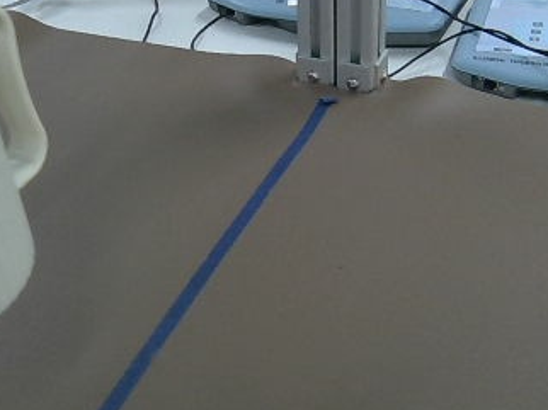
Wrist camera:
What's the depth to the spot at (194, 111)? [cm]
61.6
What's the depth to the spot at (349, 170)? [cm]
54.4
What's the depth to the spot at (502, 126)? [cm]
57.4
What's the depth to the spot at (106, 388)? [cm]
40.6
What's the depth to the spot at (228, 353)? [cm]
42.1
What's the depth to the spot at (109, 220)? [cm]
51.5
